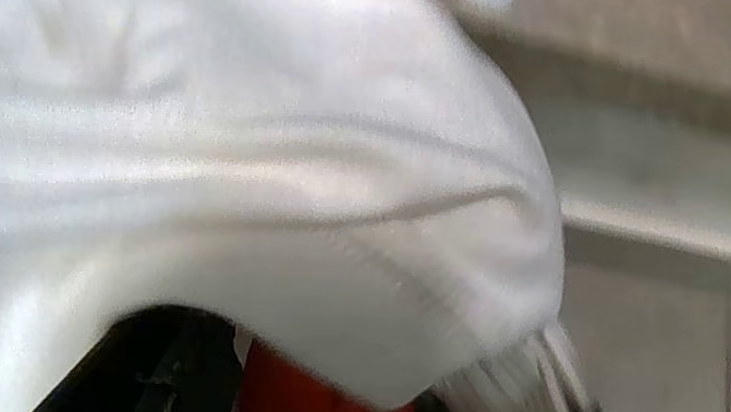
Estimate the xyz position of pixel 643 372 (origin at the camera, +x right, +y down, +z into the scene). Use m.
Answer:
(0.213, 0.128, 0.518)

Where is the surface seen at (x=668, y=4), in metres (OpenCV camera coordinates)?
(0.142, -0.095, 0.321)

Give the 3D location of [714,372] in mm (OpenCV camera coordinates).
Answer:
(273, 130, 519)

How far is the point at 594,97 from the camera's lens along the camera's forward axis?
341 mm

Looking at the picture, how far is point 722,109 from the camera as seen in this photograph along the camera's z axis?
0.321m

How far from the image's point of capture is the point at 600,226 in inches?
19.49

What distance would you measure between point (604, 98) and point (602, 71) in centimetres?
2.1

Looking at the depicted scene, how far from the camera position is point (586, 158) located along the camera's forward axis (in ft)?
1.432

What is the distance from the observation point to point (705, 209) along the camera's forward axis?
455 mm

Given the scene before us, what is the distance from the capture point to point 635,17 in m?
0.318

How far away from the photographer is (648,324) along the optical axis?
1.739 ft

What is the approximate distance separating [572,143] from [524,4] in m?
0.130

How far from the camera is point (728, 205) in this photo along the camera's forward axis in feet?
1.454

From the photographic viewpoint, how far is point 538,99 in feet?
1.159

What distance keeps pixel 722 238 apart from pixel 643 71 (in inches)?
8.76
